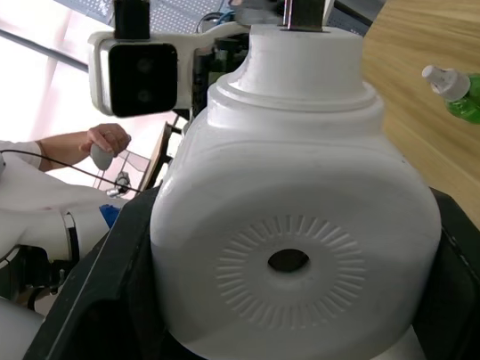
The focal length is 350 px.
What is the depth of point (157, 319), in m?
0.074
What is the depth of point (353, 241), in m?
0.066
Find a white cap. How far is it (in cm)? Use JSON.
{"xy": [451, 84], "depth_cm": 33.0}
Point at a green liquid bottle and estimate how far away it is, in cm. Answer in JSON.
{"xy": [475, 99], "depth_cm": 33.3}
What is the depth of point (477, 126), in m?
0.349
